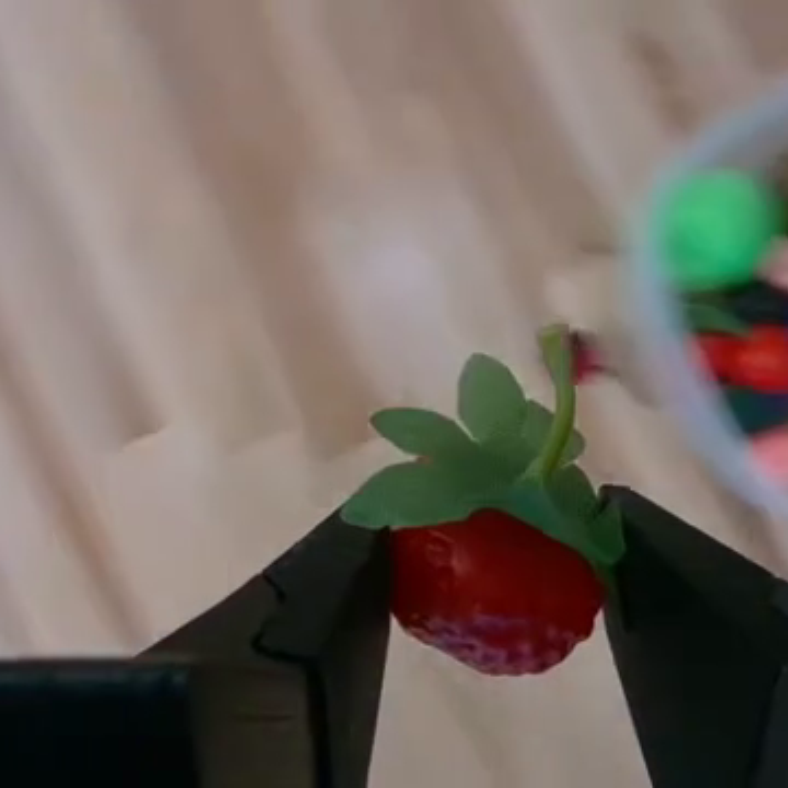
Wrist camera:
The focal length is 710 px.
Operator: Tell the distance of the fingers tips to the red toy strawberry located at (x=489, y=592). (Unit: m)
Robot: 0.022m
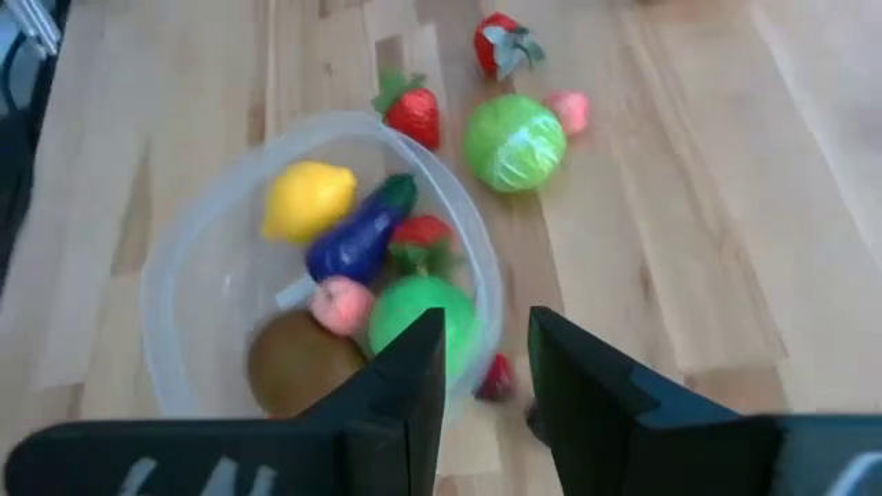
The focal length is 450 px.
Operator: Tell the distance of the fingers tips to the purple eggplant located at (x=356, y=237). (Unit: m)
Robot: 0.129m
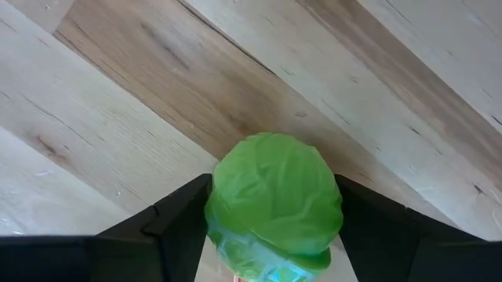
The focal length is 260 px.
Operator: Tell the distance of the fingers tips to the green leafy toy ball. (Unit: m)
Robot: 0.030m
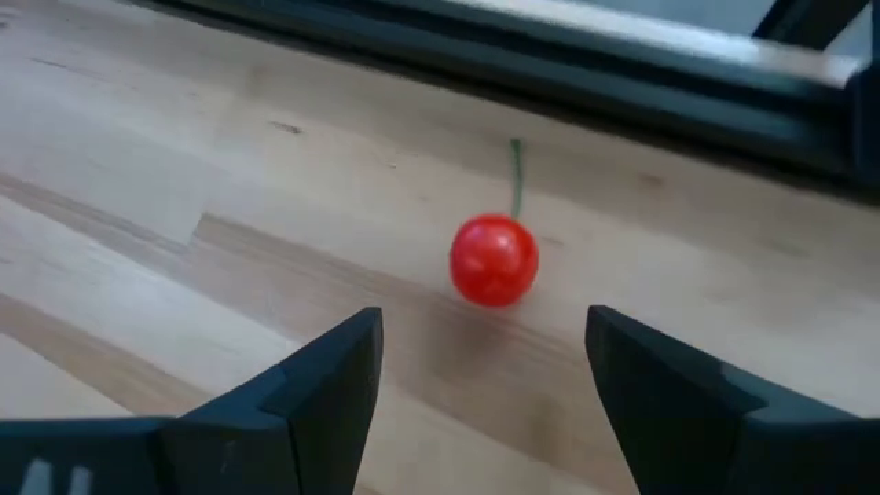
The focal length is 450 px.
Operator: Tell the distance of the fingers tips to the red cherry. (Unit: m)
Robot: 0.018m
